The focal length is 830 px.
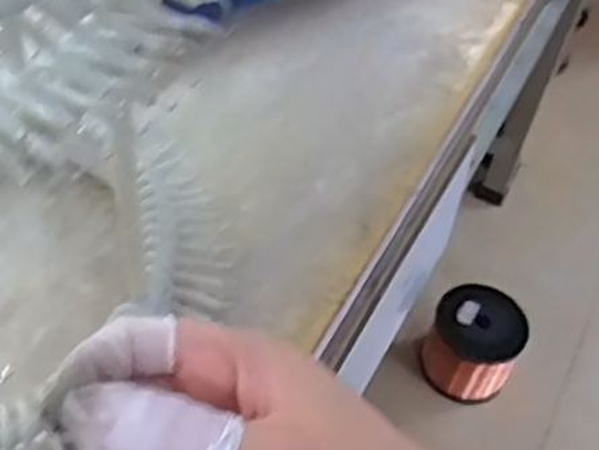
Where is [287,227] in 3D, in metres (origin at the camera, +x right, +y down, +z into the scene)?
(-0.007, 0.001, 0.444)

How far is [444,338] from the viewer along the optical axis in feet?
3.81

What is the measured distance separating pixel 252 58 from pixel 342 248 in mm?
165

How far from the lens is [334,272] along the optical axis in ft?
1.41

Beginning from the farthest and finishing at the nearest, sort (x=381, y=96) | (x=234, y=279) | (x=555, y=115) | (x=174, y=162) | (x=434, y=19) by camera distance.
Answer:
(x=555, y=115)
(x=434, y=19)
(x=381, y=96)
(x=174, y=162)
(x=234, y=279)

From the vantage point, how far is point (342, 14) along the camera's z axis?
0.57 metres

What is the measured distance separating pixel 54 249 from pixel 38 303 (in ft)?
0.11

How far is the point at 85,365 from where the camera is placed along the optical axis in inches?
9.01

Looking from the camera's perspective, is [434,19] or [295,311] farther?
[434,19]

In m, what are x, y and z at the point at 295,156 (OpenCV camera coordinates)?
(-0.002, -0.039, 0.476)

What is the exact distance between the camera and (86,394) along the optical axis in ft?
0.70

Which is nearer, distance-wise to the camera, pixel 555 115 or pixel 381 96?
pixel 381 96

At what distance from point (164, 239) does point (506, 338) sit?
83.3 cm

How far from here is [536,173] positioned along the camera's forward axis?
1404 millimetres

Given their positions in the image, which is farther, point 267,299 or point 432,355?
point 432,355

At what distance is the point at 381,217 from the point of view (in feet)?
1.50

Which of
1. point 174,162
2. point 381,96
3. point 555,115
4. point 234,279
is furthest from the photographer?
point 555,115

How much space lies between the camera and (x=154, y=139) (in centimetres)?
46.7

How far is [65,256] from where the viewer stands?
1.383ft

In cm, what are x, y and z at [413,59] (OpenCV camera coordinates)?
(7.2, -10.5, 53.4)

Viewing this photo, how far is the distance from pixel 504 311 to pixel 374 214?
2.472ft

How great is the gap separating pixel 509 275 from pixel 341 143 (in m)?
1.04

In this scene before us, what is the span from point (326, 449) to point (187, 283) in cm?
18.9
